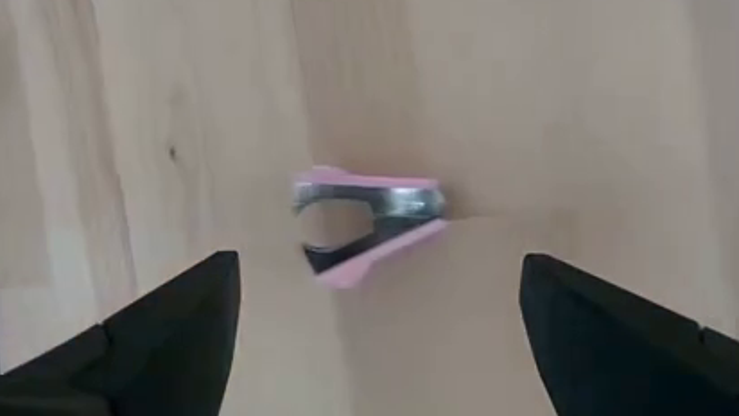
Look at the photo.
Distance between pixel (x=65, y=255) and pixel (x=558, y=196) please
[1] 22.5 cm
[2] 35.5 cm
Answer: [1]
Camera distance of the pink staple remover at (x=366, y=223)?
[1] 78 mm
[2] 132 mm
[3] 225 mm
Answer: [3]
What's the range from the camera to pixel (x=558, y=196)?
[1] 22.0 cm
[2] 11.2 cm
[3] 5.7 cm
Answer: [1]
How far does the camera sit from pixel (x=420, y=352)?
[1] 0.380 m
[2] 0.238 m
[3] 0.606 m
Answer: [2]
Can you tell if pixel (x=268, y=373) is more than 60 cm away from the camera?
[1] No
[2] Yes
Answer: [1]
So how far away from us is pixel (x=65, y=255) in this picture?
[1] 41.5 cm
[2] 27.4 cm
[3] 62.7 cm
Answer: [2]
